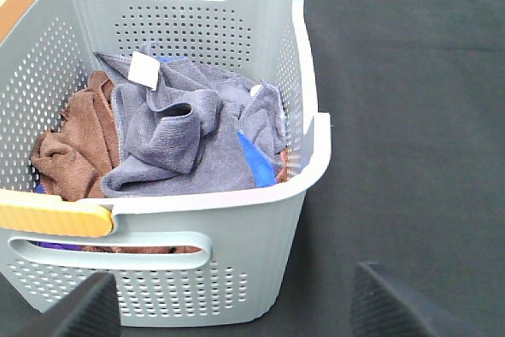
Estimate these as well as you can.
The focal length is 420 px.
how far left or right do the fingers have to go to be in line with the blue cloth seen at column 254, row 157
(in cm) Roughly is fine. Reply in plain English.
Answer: The lateral move that lines the hand up with the blue cloth seen at column 254, row 157 is 3 centimeters to the right.
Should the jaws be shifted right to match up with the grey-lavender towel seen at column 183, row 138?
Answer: no
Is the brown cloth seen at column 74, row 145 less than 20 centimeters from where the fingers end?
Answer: no
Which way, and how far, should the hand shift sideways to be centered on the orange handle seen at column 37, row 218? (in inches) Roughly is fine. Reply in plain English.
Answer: The left/right displacement of the orange handle seen at column 37, row 218 relative to the tool tip is 4 inches to the left.
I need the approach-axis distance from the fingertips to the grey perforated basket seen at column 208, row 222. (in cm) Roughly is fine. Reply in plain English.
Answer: Only counting the approach direction, the grey perforated basket seen at column 208, row 222 is forward of the fingertip plane by 11 centimeters.
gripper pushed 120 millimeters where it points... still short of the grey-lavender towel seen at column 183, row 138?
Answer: yes
